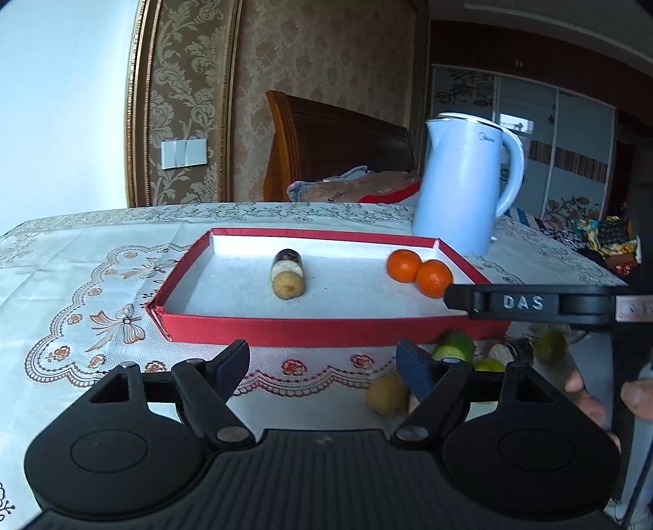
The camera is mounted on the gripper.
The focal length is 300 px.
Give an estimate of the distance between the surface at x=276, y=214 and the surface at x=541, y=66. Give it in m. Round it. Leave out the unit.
3.82
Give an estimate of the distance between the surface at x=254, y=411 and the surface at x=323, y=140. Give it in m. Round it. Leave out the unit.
1.45
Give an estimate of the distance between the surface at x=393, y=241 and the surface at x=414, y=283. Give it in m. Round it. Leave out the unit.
0.08
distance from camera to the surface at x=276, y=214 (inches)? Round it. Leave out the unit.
23
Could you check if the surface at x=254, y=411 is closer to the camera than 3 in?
No.
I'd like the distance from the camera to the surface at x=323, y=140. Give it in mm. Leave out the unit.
1425
